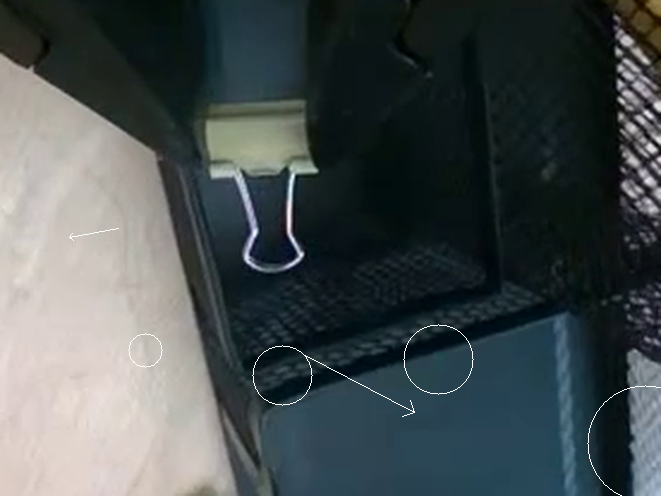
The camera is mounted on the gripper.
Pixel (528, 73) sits 16.7 centimeters from the camera.
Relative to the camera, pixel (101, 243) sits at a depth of 15.6 centimeters.
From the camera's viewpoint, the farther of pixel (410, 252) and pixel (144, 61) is pixel (410, 252).
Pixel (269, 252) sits 16.4 centimeters from the camera.
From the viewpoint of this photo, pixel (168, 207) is 15.6 centimeters away.
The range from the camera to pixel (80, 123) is 14.9 centimeters.
